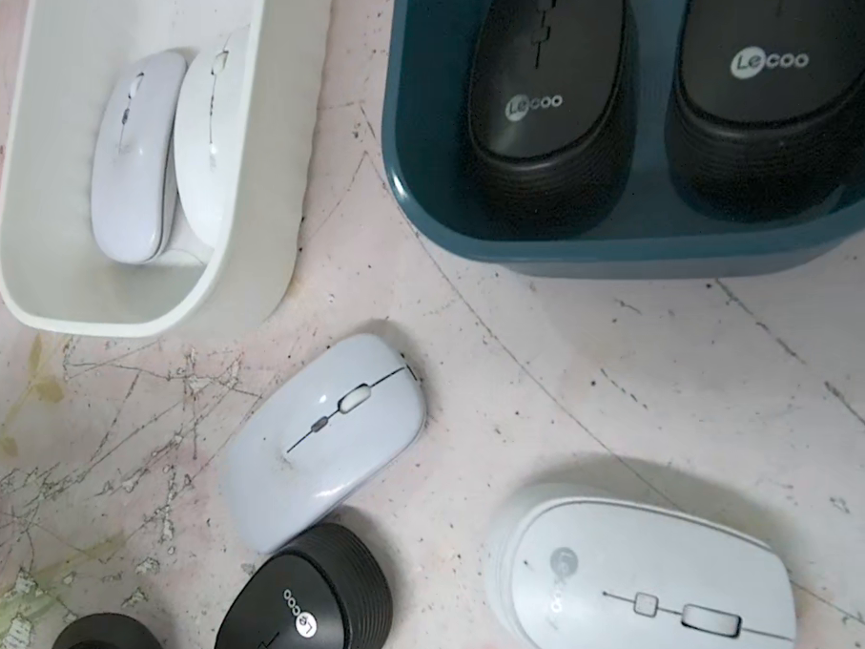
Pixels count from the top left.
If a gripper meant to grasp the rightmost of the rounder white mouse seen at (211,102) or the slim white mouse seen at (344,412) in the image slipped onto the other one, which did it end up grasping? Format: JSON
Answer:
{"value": "the rounder white mouse"}
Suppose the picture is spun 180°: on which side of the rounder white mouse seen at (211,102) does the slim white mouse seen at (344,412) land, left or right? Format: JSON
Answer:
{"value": "left"}
